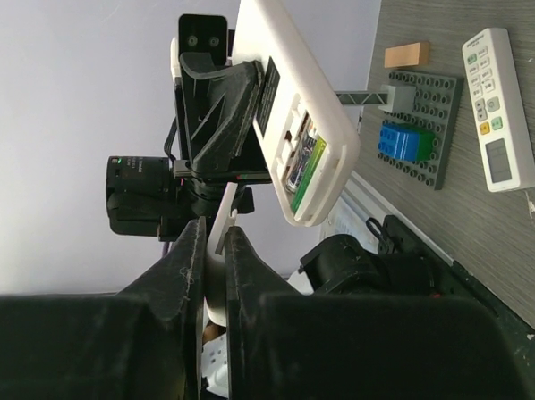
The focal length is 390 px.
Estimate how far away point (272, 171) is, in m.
0.182
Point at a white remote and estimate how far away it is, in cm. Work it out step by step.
Pixel: (486, 51)
Opposite edges: (482, 31), (514, 189)
Span in pixels = sqrt((514 - 482)**2 + (189 - 31)**2) = 161 px
Actual span ~ 14.9 cm
Distance = focal length * actual span / span in pixels = 390 * 14.9 / 161 = 36.1 cm
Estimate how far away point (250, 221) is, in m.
0.783
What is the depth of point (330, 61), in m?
0.658
